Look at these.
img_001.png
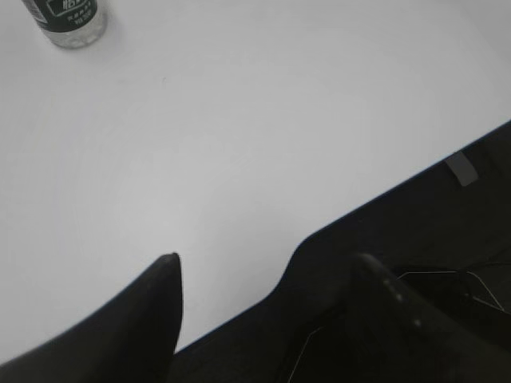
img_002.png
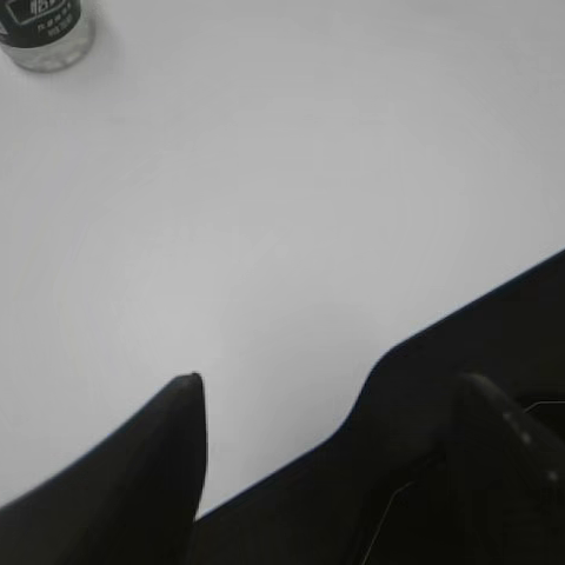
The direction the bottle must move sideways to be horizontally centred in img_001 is right.
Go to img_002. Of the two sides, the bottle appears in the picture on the left.
